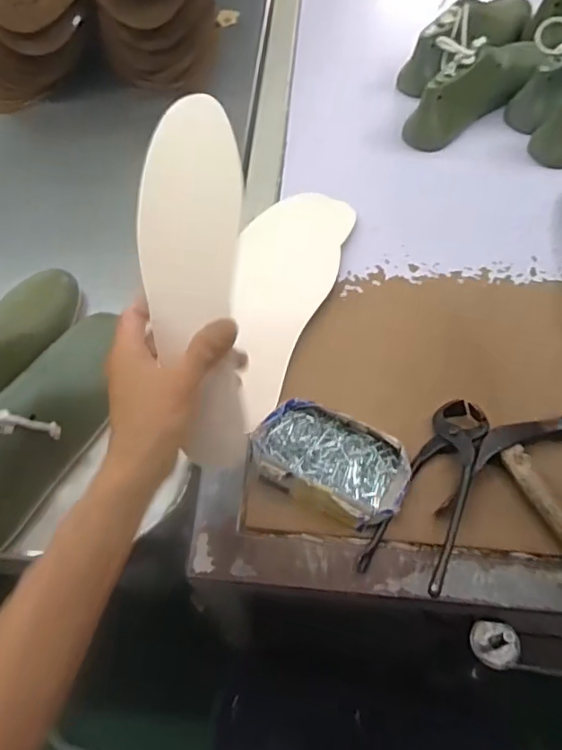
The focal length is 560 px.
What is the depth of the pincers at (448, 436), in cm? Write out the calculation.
Edges: (485, 415), (429, 594)
Physical size ≈ 15.4 cm
Size in the image = √((485 - 429)² + (594 - 415)²) = 188 px
Distance = focal length · physical size / size in the image = 560 · 15.4 / 188 = 45.9 cm
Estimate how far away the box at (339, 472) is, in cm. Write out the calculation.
Edges: (255, 429), (400, 504)
Physical size ≈ 13.8 cm
Size in the image = √((400 - 255)² + (504 - 429)²) = 163 px
Distance = focal length · physical size / size in the image = 560 · 13.8 / 163 = 47.4 cm
